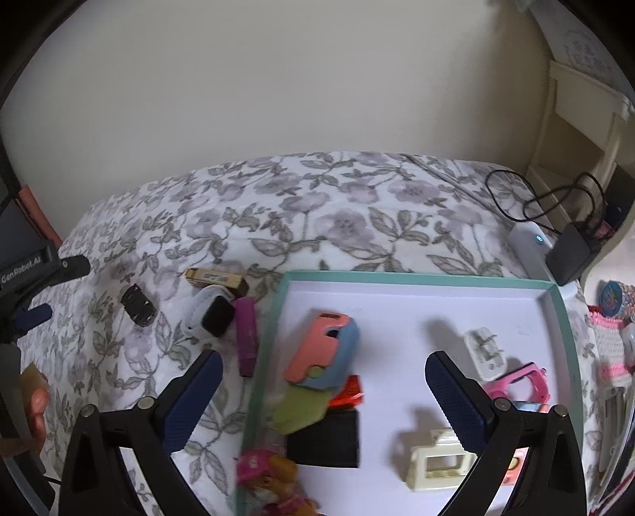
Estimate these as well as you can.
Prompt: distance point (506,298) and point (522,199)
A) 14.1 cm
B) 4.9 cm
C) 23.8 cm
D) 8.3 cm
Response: C

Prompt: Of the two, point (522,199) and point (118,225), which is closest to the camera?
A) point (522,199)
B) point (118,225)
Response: A

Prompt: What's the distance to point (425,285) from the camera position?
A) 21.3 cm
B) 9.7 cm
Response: A

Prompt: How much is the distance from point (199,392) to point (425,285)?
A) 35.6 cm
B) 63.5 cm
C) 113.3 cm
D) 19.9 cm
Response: D

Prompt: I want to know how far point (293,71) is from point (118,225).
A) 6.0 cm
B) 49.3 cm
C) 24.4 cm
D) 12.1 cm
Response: B

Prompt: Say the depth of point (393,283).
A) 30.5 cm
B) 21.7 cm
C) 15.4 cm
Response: B

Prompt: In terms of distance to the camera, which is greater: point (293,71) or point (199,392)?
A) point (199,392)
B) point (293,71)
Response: B

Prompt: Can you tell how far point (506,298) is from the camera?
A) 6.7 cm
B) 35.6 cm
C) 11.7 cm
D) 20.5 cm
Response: D

